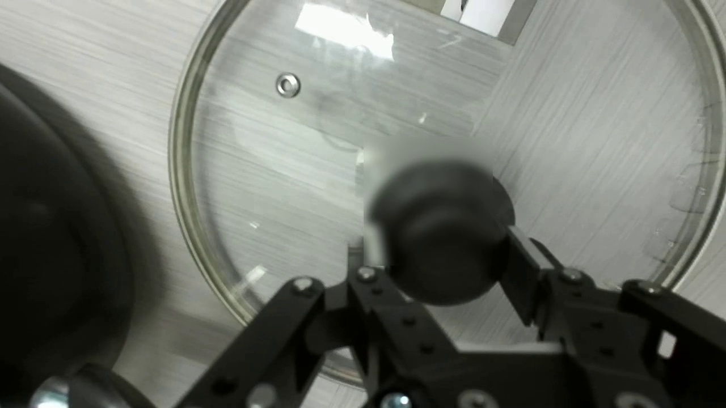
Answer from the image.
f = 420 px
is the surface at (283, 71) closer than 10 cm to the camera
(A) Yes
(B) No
(B)
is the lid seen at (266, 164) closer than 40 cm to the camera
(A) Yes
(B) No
(A)
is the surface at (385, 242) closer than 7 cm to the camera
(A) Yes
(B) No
(B)
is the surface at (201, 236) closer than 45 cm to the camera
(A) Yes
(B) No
(A)
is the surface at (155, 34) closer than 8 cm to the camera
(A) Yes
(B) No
(B)
